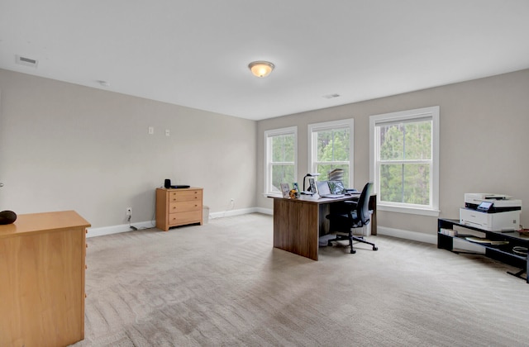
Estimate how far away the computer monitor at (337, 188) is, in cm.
414.8
